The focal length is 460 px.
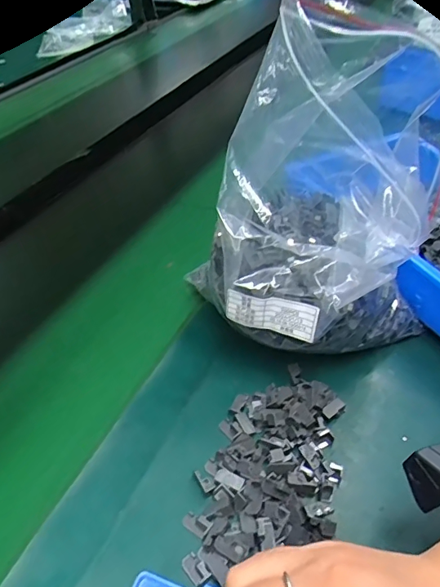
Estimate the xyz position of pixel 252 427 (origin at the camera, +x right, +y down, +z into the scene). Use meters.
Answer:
(0.026, 0.108, 0.363)

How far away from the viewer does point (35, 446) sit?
380mm

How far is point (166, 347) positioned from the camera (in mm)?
436

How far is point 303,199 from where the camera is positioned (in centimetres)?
45.9

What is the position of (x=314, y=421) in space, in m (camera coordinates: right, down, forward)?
(0.078, 0.105, 0.369)

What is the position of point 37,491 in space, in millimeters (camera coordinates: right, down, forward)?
(-142, 154, 355)

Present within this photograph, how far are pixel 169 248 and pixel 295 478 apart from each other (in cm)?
32.2

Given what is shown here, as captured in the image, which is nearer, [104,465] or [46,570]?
[46,570]

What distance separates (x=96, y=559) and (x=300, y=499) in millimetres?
147

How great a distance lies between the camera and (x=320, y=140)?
1.369ft

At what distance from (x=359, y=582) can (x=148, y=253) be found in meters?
0.452

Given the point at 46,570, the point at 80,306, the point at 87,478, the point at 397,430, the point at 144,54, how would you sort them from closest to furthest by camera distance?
the point at 46,570 < the point at 87,478 < the point at 397,430 < the point at 80,306 < the point at 144,54

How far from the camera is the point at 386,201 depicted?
0.379m

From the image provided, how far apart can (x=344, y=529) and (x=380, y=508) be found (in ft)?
0.103

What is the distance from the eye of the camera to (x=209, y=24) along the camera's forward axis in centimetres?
166.3

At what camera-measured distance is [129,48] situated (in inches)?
50.20

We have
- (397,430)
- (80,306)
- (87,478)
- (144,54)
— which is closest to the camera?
(87,478)

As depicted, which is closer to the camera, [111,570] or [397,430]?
[111,570]

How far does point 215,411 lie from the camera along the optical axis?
15.04 inches

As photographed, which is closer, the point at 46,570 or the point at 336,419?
the point at 46,570

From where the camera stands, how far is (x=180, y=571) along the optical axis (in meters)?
0.295

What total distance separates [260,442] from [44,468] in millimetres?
175

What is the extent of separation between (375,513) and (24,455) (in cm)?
28.0
